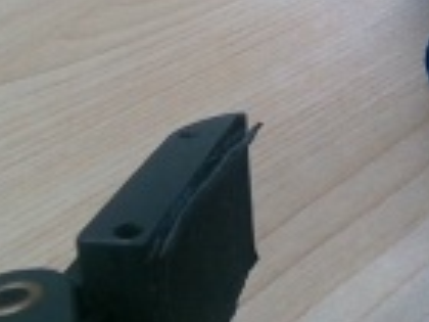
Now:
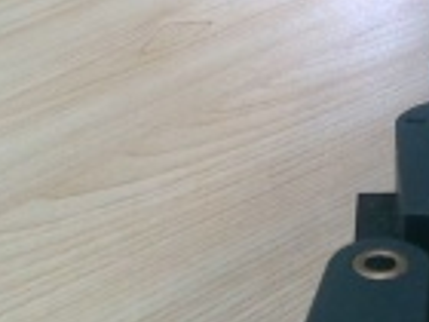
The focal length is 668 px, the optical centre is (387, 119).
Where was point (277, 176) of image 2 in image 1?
[227, 48]
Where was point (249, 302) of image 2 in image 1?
hidden
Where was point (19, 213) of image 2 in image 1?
out of view
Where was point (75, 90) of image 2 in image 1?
out of view
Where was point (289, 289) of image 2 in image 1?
hidden
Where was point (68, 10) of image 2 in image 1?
out of view
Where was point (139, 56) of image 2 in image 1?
out of view
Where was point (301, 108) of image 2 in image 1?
out of view
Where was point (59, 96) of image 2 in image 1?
out of view
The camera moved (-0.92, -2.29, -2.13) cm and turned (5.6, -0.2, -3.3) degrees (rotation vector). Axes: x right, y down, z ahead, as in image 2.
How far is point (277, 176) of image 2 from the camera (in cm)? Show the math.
In image 1: (227, 48)
Lens distortion: small
Corrected for the turn = (227, 48) rotated by (-5.6, 0.2, 3.3) degrees = (233, 105)
Shift in y = 105 - 176 = -71 px
Pixels from centre = 105 - 119 = -14 px
Depth = (focal length * move down - pixels from centre * move ahead) / shift = (668 * (-2.29) - (-14) * (-2.13)) / (-71) = (-1529.72 - 29.82) / (-71) = -1559.54 / (-71) = 22.0 cm
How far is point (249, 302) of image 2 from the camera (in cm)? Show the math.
In image 1: hidden, so can't triangulate
Estimated depth ≈ 18.5 cm
